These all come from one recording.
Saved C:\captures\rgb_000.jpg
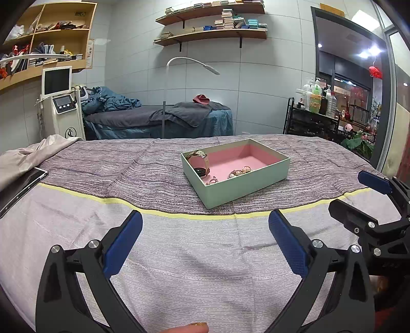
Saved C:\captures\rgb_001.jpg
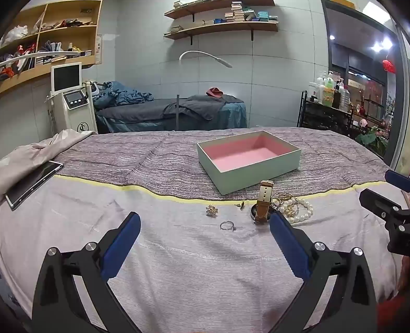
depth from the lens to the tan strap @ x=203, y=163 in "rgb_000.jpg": 33.6 centimetres
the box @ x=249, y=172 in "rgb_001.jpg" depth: 28.1 centimetres
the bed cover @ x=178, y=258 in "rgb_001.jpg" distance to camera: 16.5 centimetres
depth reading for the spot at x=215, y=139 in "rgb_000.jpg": 57.3 centimetres
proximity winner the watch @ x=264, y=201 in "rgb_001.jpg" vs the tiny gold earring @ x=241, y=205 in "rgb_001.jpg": the watch
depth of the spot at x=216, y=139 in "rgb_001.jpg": 39.7 centimetres
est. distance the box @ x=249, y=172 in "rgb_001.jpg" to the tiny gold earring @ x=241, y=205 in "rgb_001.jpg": 6.2 centimetres
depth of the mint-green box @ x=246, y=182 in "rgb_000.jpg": 27.1 centimetres
